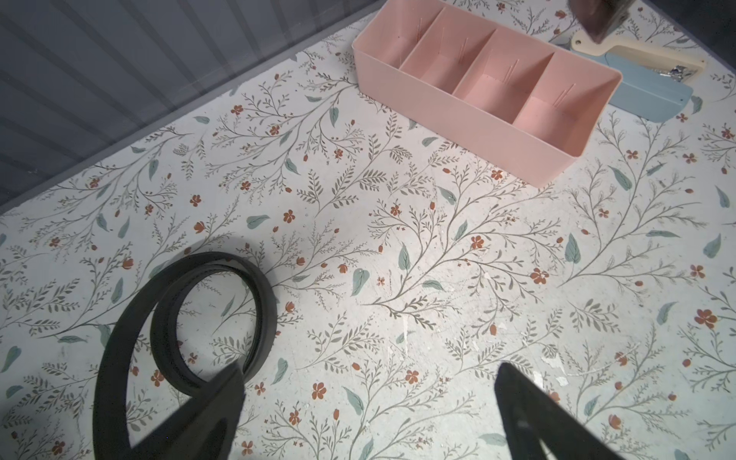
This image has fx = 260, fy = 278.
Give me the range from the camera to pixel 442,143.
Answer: Roughly 356 millimeters
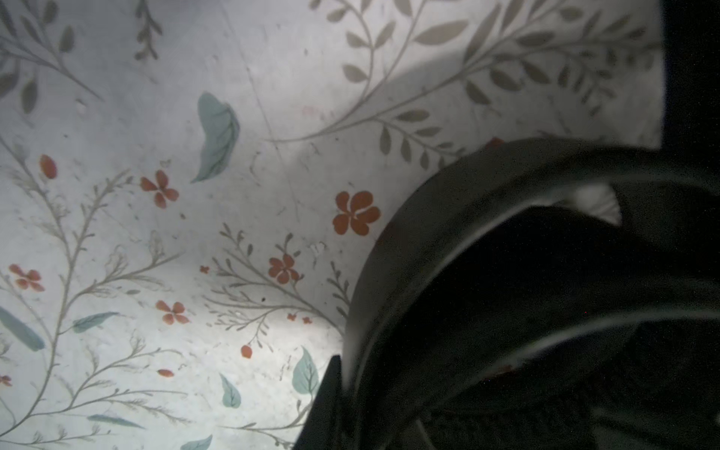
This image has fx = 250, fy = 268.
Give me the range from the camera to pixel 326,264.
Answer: Roughly 96 millimeters
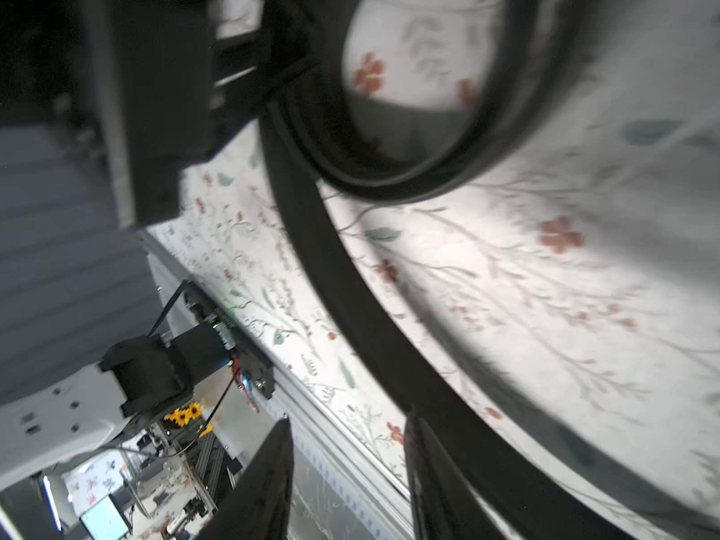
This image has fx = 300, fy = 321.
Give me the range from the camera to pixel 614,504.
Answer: Roughly 143 millimeters
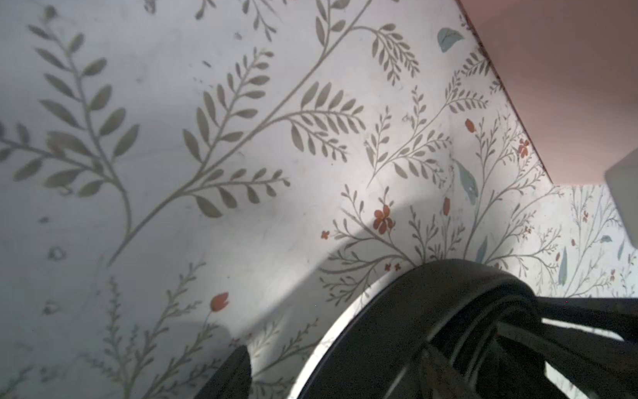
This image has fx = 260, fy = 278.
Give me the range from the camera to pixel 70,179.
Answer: Roughly 79 millimeters
